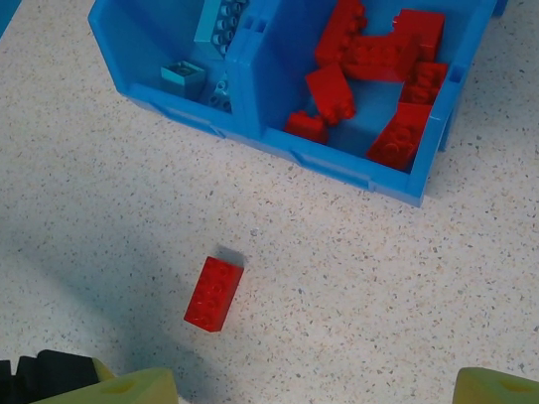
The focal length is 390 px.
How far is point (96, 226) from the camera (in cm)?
42.3
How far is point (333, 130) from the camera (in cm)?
36.7
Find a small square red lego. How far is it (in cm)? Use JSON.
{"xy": [219, 278], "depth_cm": 35.6}
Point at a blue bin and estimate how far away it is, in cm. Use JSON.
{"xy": [144, 35], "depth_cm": 36.3}
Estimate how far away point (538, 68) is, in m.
0.33
